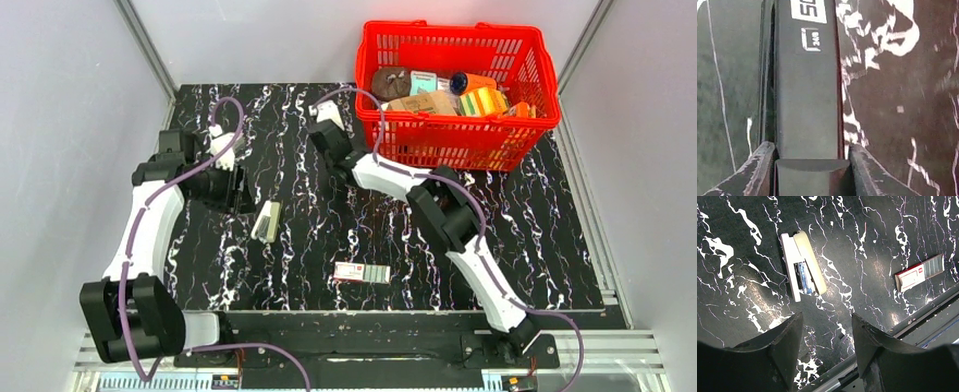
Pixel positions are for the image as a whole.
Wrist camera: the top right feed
Input: Is the spot at 931,32 or the stapler located at 808,63 the nearer one?
Output: The stapler located at 808,63.
Input: Is the spot at 771,98 or the spot at 855,155 the nearer one?
Output: The spot at 855,155.
Input: From this vantage point, how far off is the spot at 869,58? No need to be exact. Write numbers in words.
Output: Nineteen centimetres.
Input: From this vantage point, how far off is the spot at 743,28? No need to be exact. Write numbers in words.
Output: Eighteen centimetres.
